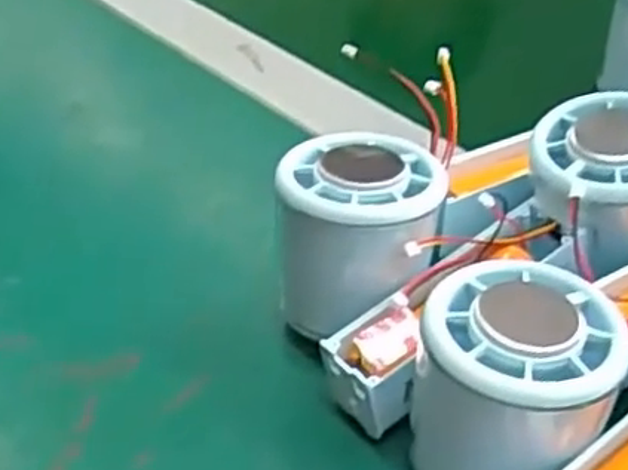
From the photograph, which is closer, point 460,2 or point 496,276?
point 496,276

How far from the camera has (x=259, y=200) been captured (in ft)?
1.71

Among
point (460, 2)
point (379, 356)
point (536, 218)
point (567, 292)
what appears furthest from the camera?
point (460, 2)

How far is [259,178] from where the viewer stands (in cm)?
50.9

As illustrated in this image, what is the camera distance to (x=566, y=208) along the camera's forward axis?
0.31 metres

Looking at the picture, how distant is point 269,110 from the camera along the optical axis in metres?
0.48

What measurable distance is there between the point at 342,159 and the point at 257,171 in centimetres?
19.1

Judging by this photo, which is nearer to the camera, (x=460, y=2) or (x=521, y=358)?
(x=521, y=358)

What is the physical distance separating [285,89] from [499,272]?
22.9cm

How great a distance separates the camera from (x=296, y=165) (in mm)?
319

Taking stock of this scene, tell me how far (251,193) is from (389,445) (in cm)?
24.1

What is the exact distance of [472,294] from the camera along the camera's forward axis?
27.2 centimetres

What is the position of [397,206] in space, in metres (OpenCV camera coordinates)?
(0.026, -0.009, 0.298)

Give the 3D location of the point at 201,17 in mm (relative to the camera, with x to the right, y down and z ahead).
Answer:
(-63, -123, 539)

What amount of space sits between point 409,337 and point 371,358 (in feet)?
0.04

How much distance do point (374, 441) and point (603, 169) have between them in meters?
0.12

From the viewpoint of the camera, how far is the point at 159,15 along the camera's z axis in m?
0.55

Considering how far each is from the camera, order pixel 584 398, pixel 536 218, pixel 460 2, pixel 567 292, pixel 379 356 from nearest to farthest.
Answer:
pixel 584 398, pixel 567 292, pixel 379 356, pixel 536 218, pixel 460 2

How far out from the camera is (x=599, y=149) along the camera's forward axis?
318mm

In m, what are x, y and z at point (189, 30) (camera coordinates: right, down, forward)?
(-0.069, -0.113, 0.529)

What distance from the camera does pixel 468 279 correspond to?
0.28 metres

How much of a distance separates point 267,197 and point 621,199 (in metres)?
0.24
